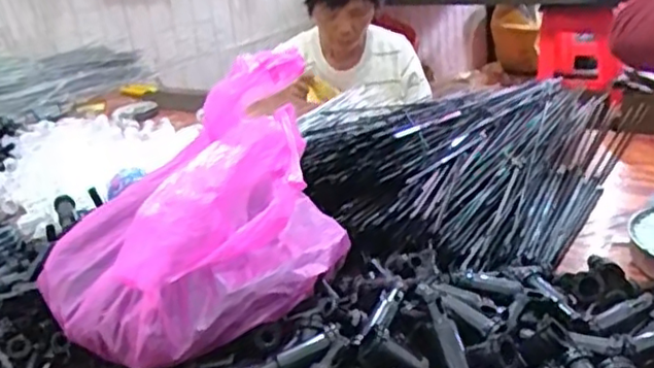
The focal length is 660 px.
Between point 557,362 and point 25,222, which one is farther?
point 25,222

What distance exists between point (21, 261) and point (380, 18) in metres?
2.169

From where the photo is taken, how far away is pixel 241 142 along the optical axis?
508mm

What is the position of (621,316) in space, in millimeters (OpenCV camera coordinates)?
(209, 94, 478)

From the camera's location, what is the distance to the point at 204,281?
47.6 centimetres

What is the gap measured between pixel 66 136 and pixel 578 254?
2.622 feet

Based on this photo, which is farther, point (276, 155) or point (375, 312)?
point (276, 155)

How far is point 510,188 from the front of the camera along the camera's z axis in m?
0.703

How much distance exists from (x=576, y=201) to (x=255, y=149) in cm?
39.0

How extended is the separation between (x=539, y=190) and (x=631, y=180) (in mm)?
130

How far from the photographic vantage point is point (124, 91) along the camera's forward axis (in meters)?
1.462

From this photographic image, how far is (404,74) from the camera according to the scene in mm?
1659

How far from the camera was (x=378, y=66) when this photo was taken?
1.642 meters

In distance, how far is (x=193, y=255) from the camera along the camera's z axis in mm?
464

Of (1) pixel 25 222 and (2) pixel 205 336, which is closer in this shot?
(2) pixel 205 336

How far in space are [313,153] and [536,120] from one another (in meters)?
0.355

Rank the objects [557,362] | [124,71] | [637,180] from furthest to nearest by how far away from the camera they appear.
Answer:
[124,71] → [637,180] → [557,362]

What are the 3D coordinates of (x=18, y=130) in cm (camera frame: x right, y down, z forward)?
(-52.6, -9.1, 111.1)

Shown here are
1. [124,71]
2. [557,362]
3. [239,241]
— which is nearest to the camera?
[557,362]

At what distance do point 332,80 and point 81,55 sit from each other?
63.4cm

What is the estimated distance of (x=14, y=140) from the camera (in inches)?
42.71

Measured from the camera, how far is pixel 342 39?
5.029 feet

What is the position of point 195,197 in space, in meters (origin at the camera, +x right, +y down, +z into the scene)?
(-0.094, 0.010, 0.467)
